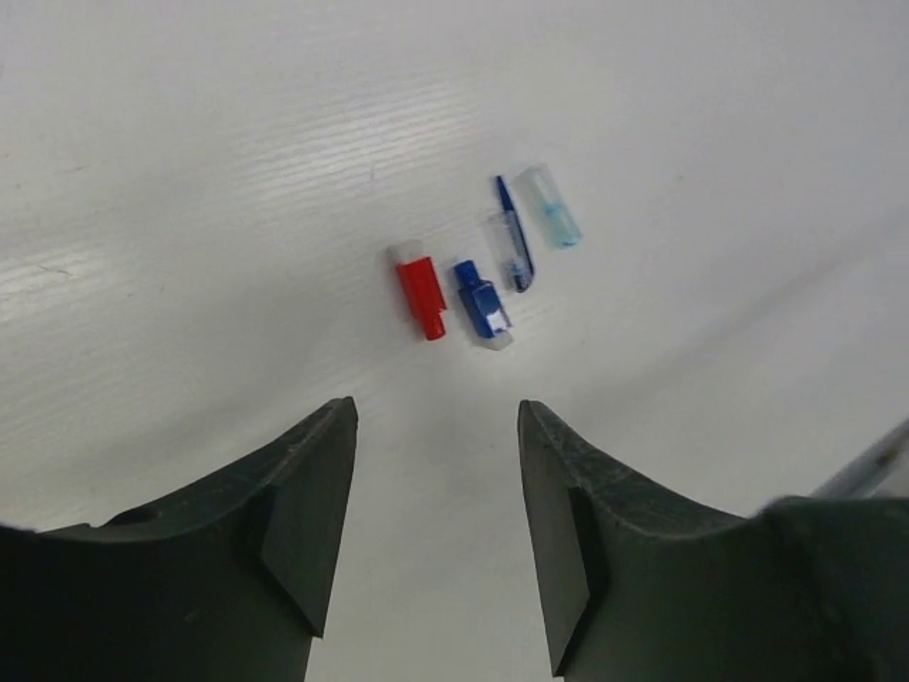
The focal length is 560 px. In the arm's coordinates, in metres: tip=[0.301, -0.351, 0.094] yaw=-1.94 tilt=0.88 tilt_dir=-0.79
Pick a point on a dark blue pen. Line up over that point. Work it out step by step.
Dark blue pen: pixel (521, 263)
Spot straight below the gripper: (353, 370)
Offset right in the picture ≈ 0.075 m
Offset up in the picture ≈ 0.043 m
Picture right, in the arm's axes = (cos(yaw), sin(yaw)) = (cos(-1.94), sin(-1.94)) = (-0.361, -0.933)
Picture up, in the arm's axes = (-sin(yaw), cos(yaw)) = (0.933, -0.361)
Move = offset right * picture right + offset up * picture up = 0.075 * (-0.361, -0.933) + 0.043 * (0.933, -0.361) = (0.013, -0.085) m
Goal = tip + move = (0.301, -0.351) + (0.013, -0.085) = (0.314, -0.436) m
Length of the move = sqrt(0.013^2 + (-0.085)^2) = 0.086 m
Lined up already (within 0.02 m)? 0.086 >= 0.02, so no
